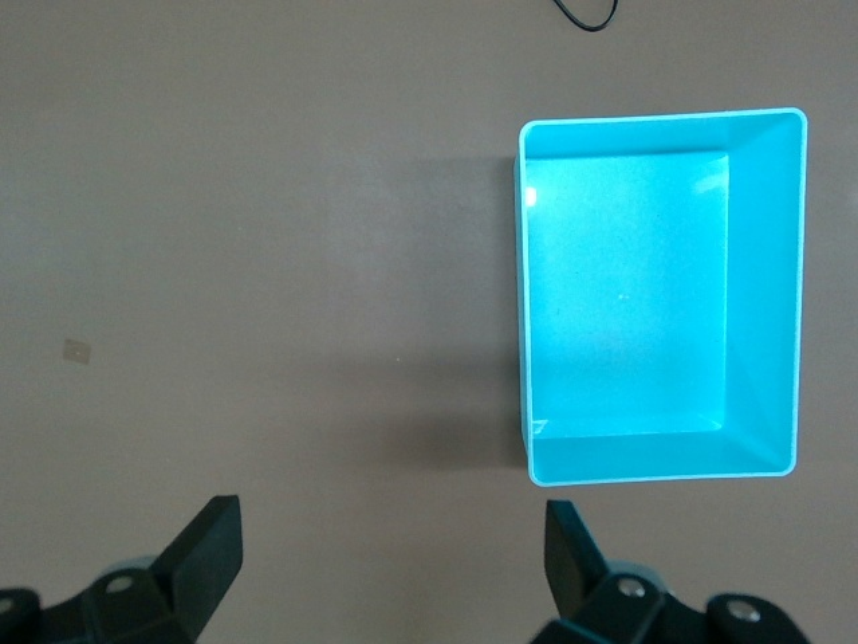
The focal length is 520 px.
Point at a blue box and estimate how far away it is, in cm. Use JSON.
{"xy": [660, 227], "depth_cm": 53.7}
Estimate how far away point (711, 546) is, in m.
0.575
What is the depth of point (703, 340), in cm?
54.9
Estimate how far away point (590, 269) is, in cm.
54.3
